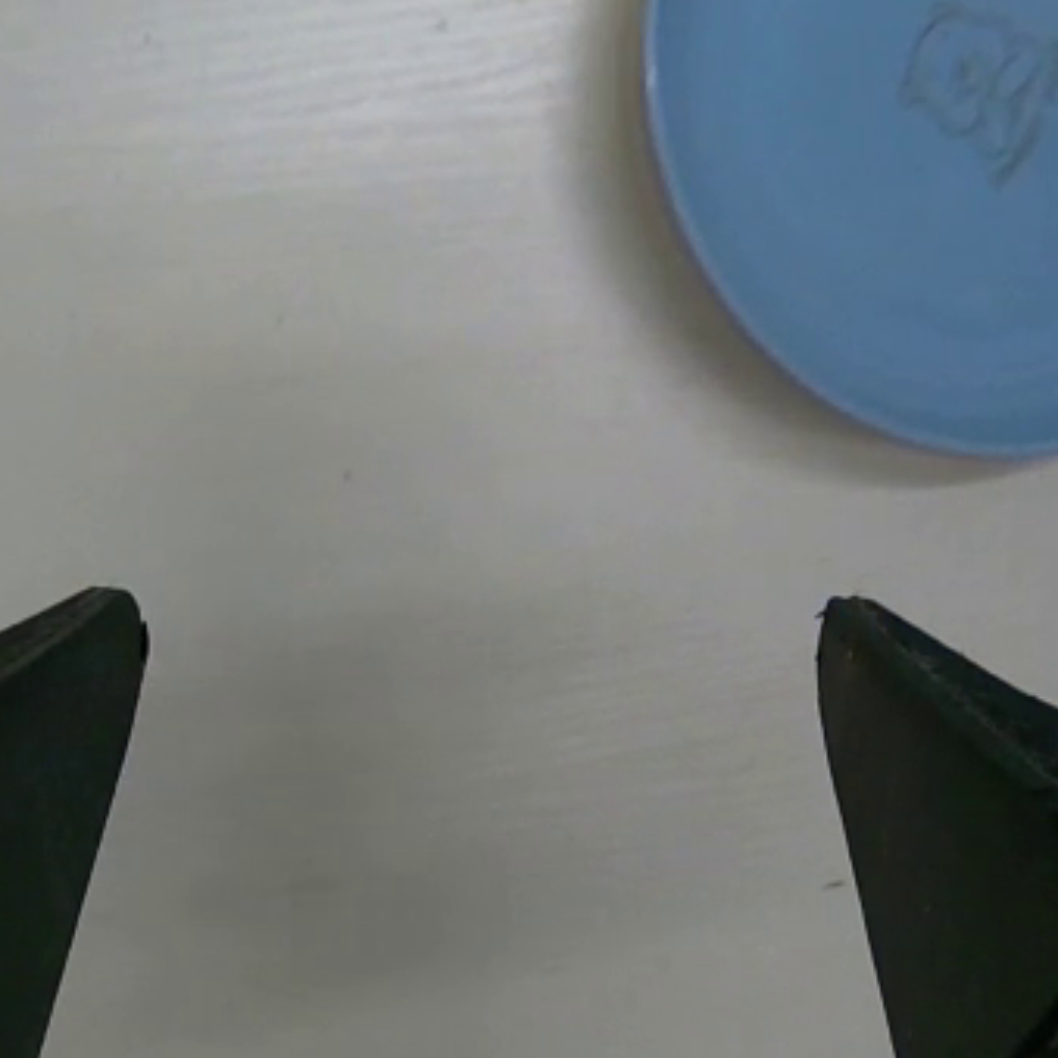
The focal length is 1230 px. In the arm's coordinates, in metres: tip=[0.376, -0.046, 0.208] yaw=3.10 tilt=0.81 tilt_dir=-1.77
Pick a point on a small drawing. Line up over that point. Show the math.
Small drawing: at (978, 76)
Where the gripper would land: (389, 487)
Gap right in the picture: about 0.158 m
Gap up in the picture: about 0.111 m
Picture right, in the arm's axes = (cos(yaw), sin(yaw)) = (cos(3.10), sin(3.10)) = (-0.999, 0.042)
Picture up, in the arm's axes = (-sin(yaw), cos(yaw)) = (-0.042, -0.999)
Move = gap right * picture right + gap up * picture up = 0.158 * (-0.999, 0.042) + 0.111 * (-0.042, -0.999) = (-0.163, -0.104) m
Target = tip + move = (0.376, -0.046) + (-0.163, -0.104) = (0.213, -0.150) m
Distance to move = sqrt((-0.163)^2 + (-0.104)^2) = 0.193 m
Lined up before the move (within 0.02 m)? 0.193 >= 0.02, so no
